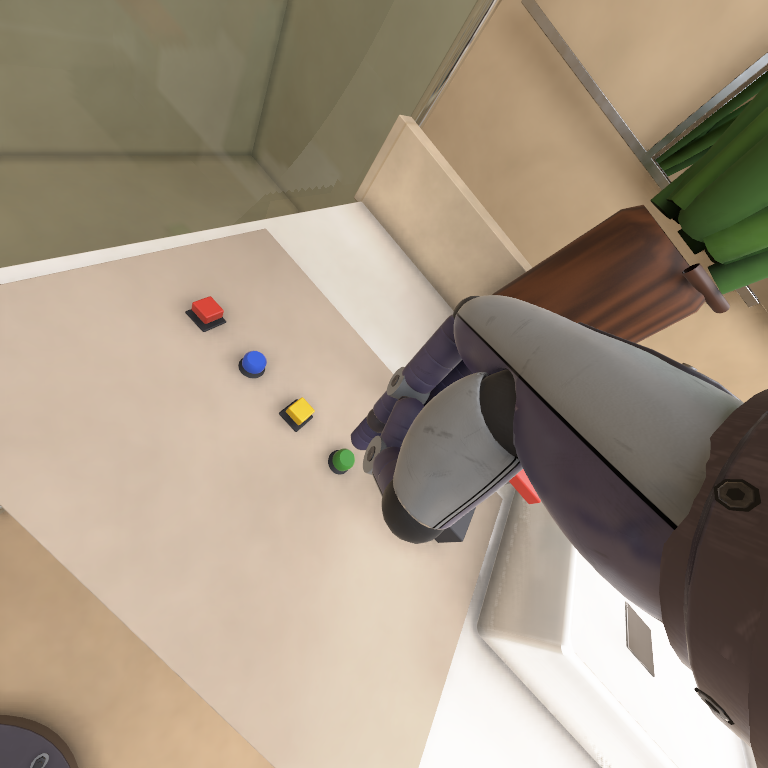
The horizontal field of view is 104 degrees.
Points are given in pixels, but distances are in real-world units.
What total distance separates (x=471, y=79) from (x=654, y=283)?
4.255ft

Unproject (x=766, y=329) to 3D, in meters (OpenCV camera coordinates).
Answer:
(1.387, -0.198, 1.089)

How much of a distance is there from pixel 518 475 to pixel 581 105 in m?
1.401

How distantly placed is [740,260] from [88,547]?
70.8 centimetres

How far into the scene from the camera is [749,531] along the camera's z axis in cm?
3.5

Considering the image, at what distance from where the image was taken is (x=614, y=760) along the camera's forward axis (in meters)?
0.374

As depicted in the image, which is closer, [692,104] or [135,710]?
[135,710]

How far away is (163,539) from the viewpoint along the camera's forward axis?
26.0 centimetres

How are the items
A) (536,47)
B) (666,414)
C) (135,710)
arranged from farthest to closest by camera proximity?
(536,47), (135,710), (666,414)

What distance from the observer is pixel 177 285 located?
1.182ft

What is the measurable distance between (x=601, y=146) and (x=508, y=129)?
1.111ft

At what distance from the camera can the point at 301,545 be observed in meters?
0.317

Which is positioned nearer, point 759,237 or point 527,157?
point 759,237

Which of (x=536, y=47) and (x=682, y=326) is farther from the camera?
(x=682, y=326)

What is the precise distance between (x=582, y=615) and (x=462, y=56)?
103.4 centimetres

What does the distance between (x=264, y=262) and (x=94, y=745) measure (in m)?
1.142

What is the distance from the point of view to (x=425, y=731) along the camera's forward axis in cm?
30.9

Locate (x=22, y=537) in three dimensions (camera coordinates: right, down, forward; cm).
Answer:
(-90.6, 38.5, 75.3)

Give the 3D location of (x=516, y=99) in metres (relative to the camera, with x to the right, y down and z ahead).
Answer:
(0.491, -1.054, 1.113)

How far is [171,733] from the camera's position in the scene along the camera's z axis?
2.474 ft

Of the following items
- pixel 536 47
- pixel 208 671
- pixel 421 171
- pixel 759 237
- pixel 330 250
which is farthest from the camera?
pixel 536 47

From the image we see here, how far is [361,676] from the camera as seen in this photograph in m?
0.298

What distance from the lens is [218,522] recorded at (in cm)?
28.6
